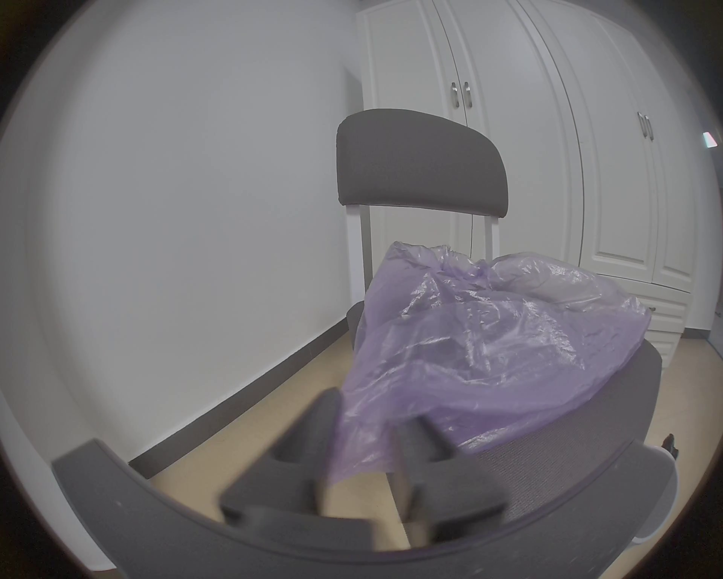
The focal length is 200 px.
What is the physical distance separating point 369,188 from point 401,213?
450 mm

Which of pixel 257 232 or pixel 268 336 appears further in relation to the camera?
pixel 268 336

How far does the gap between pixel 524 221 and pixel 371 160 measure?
0.558 metres

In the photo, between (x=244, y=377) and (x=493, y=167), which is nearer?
(x=493, y=167)

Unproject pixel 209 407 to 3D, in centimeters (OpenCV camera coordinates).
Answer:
(-46.8, 36.0, 44.7)

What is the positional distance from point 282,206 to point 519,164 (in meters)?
0.827

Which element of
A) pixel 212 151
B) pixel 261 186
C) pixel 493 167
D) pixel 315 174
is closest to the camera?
pixel 493 167

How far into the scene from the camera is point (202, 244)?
428 mm

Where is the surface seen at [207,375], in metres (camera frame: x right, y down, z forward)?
(-0.454, 0.252, 0.455)

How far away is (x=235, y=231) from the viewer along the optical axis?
50.6 cm

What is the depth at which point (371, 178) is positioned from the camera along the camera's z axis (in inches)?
11.76

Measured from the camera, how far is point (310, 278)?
813mm

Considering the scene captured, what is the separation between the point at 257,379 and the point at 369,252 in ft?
2.200

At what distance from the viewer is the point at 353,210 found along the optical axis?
1.083ft

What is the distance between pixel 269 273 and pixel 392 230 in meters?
0.491

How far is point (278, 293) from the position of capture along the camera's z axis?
0.677m

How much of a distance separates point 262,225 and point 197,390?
1.815ft

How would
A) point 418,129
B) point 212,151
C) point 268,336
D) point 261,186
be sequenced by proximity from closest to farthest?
point 418,129 → point 212,151 → point 261,186 → point 268,336

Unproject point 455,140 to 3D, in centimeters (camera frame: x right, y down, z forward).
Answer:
(19.4, -30.7, 31.3)

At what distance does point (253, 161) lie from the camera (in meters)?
0.508

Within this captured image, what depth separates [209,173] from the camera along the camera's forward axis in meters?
0.399

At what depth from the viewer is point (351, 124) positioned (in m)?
0.278

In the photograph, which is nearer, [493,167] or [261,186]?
[493,167]
